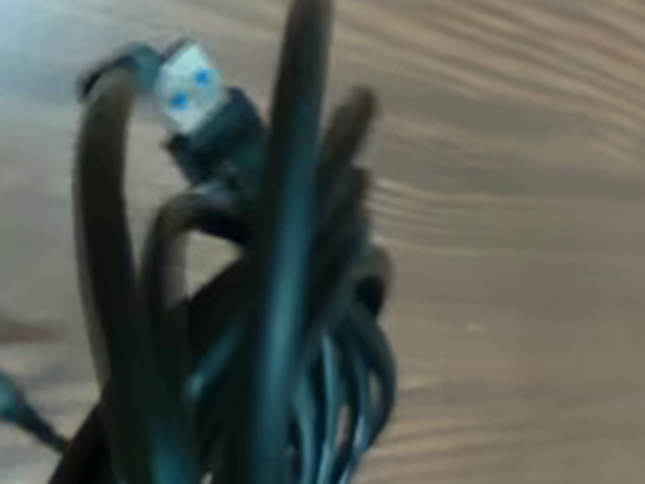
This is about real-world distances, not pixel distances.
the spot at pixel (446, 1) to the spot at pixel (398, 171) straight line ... 2.5 inches
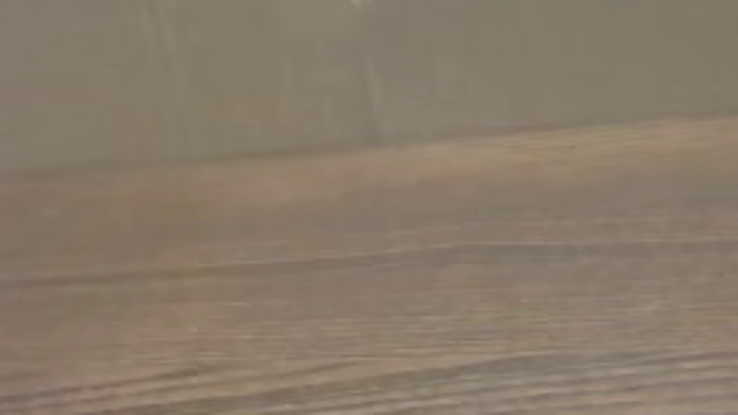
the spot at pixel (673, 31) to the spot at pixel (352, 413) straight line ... 13.6 inches
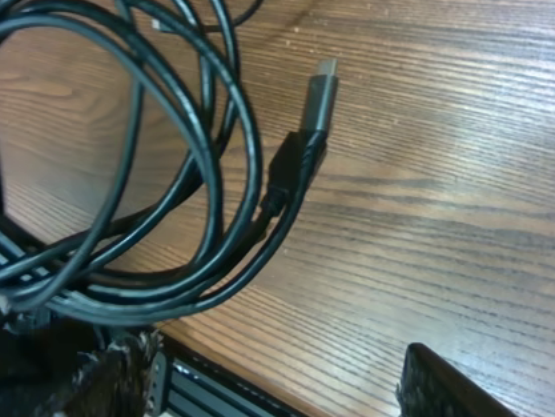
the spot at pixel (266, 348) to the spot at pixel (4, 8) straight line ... 11.5 inches
